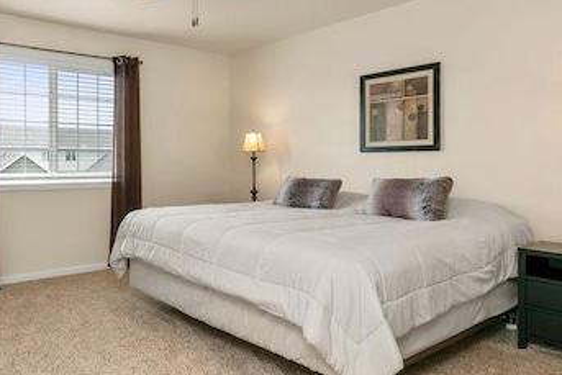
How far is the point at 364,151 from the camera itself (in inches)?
176

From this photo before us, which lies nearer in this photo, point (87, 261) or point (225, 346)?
point (225, 346)

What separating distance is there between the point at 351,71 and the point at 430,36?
716mm

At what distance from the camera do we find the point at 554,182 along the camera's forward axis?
3499 mm

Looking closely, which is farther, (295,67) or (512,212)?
(295,67)

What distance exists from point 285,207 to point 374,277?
210cm

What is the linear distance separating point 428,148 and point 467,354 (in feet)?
5.72

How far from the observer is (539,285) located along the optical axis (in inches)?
117

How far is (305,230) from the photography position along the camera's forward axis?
2.79 metres

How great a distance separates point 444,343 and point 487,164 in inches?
63.7

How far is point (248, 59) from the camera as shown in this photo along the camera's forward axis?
18.3 ft

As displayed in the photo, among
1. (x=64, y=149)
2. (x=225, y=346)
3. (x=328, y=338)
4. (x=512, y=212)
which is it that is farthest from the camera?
(x=64, y=149)

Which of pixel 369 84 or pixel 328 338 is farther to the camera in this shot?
pixel 369 84

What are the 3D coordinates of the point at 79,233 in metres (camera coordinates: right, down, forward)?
(-2.00, 0.45, 4.42)

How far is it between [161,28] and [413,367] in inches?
143

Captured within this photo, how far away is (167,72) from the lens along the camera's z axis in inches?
203

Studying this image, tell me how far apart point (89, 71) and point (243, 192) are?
2.18 meters

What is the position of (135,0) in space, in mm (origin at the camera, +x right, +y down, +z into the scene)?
(-1166, -1467, 3751)

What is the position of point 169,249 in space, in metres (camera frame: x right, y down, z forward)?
(-0.71, 0.40, 2.93)

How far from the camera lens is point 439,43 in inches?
159

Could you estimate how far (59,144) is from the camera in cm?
433

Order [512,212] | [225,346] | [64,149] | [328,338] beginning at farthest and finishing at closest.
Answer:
[64,149]
[512,212]
[225,346]
[328,338]

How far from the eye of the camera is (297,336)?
224 cm
